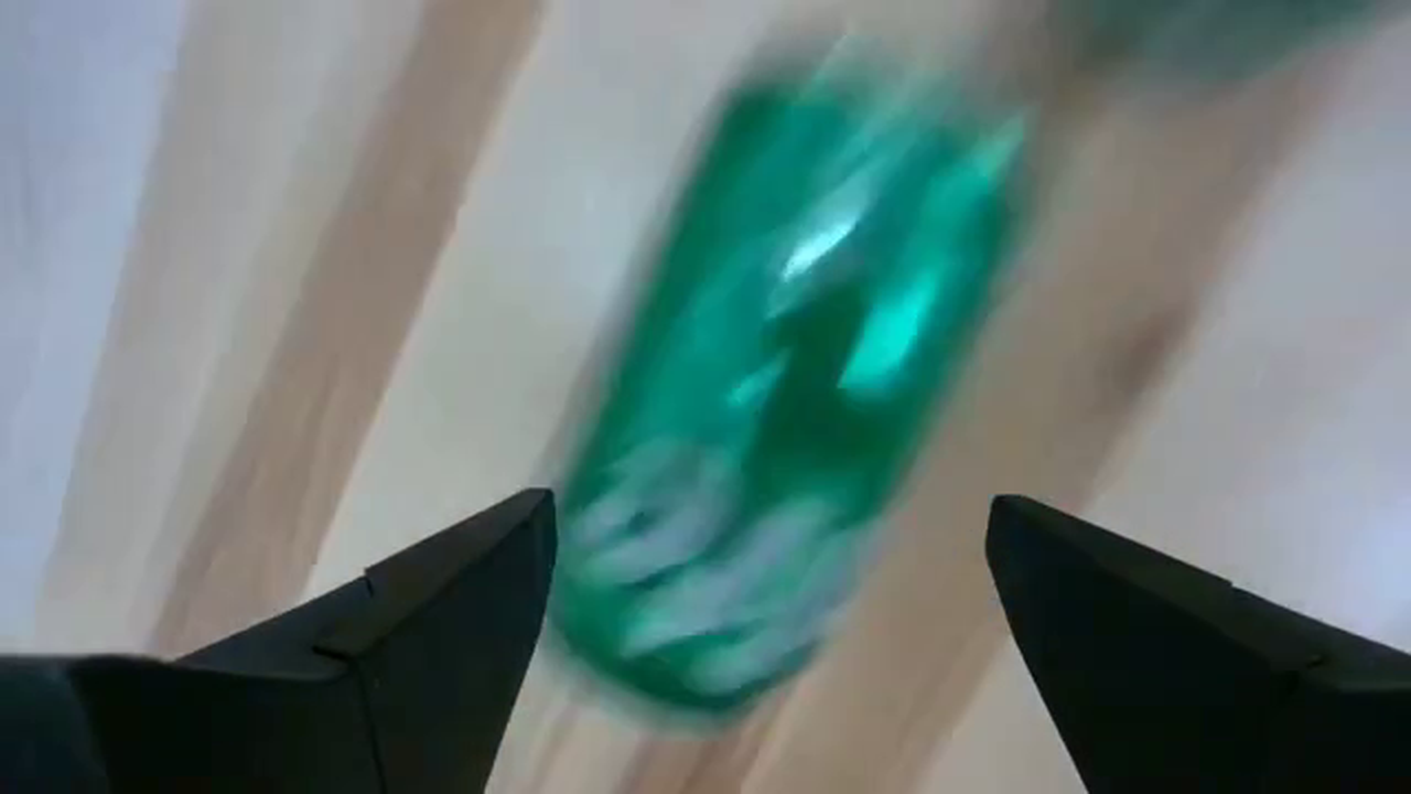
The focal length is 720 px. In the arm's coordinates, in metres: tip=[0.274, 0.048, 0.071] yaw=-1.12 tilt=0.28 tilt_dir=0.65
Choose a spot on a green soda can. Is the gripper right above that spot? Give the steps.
Green soda can: pixel (841, 232)
Where the gripper would land: (771, 471)
Offset right in the picture ≈ 0.015 m
Offset up in the picture ≈ 0.053 m
Picture right, in the arm's axes = (cos(yaw), sin(yaw)) = (cos(-1.12), sin(-1.12)) = (0.436, -0.900)
Picture up, in the arm's axes = (-sin(yaw), cos(yaw)) = (0.900, 0.436)
Move = offset right × picture right + offset up × picture up = 0.015 × (0.436, -0.900) + 0.053 × (0.900, 0.436) = (0.054, 0.010) m
New position = tip + move = (0.274, 0.048) + (0.054, 0.010) = (0.328, 0.058) m
Length of the move = √(0.054² + 0.010²) = 0.055 m
Lined up (within 0.02 m)? 0.055 ≥ 0.02, so no
